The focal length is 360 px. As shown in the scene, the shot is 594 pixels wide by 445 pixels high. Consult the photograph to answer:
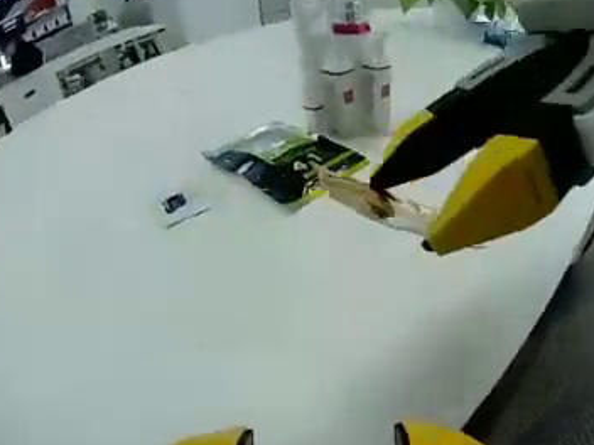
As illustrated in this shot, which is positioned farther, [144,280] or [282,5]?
[282,5]

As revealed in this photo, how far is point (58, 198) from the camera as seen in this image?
397 millimetres

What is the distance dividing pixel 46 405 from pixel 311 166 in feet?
1.053

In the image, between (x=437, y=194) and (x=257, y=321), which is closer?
(x=257, y=321)

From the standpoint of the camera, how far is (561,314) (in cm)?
20.1

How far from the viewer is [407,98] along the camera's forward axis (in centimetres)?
49.8

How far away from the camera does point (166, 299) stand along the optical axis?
9.89 inches

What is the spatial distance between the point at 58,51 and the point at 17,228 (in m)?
4.065

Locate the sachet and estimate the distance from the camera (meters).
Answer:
[370, 199], 0.146 meters

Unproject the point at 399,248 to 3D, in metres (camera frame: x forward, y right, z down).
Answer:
(0.268, 0.079, 0.019)

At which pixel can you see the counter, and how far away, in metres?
(151,329), 0.231 metres

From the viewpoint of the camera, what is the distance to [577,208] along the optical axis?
28.8cm

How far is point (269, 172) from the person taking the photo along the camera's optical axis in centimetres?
35.8

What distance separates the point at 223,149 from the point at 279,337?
266mm

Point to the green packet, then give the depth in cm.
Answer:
(286, 159), 37.4 cm

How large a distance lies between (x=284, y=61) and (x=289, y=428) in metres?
0.706

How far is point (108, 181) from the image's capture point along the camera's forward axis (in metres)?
0.404

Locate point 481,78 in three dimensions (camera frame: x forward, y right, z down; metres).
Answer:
(0.149, 0.089, -0.074)

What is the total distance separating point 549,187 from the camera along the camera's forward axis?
0.092 meters

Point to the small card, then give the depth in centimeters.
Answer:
(174, 203), 34.5 centimeters

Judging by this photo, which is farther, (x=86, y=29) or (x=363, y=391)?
(x=86, y=29)
